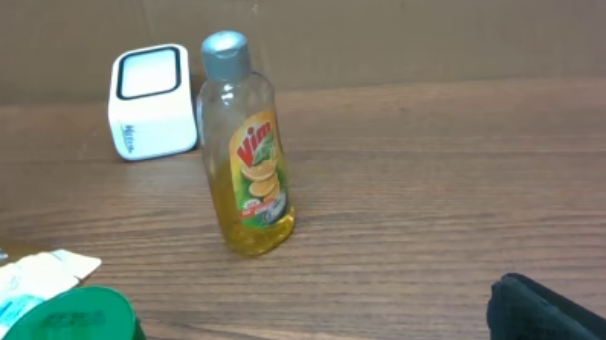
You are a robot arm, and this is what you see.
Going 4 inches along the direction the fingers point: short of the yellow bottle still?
Yes.
